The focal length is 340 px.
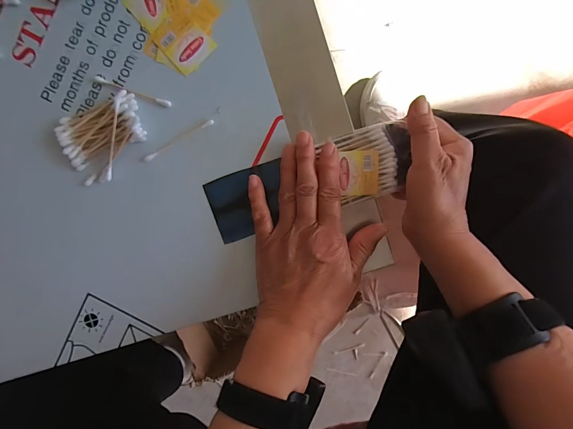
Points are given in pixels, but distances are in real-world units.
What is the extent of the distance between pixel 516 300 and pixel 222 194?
24.9cm

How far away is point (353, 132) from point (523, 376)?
0.22 m

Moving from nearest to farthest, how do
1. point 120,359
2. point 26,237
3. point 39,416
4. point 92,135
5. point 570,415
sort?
point 570,415
point 92,135
point 39,416
point 26,237
point 120,359

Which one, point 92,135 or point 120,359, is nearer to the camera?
point 92,135

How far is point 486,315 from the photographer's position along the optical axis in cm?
24.1

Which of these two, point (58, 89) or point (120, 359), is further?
point (120, 359)

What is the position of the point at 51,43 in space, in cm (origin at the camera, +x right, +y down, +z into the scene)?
(-21.5, -15.6, 31.5)

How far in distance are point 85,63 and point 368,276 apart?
64.3 centimetres

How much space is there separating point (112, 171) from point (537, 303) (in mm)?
361

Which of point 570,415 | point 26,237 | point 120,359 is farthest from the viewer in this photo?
point 120,359

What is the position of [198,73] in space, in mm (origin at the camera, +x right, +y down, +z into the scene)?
(-80, -128, 312)

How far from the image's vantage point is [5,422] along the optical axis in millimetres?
330

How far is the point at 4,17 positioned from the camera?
31.4 centimetres

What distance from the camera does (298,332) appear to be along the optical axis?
0.26 metres

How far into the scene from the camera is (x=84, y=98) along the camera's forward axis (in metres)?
0.32

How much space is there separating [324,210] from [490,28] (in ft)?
2.37

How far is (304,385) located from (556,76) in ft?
2.79

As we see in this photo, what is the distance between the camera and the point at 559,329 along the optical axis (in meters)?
0.23

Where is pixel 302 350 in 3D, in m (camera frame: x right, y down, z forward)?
(0.013, 0.104, 0.258)

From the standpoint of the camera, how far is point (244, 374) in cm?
25.4

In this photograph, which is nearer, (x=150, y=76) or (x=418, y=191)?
(x=418, y=191)

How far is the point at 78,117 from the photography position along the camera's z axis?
31.5 cm

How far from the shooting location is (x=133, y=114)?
30.9cm
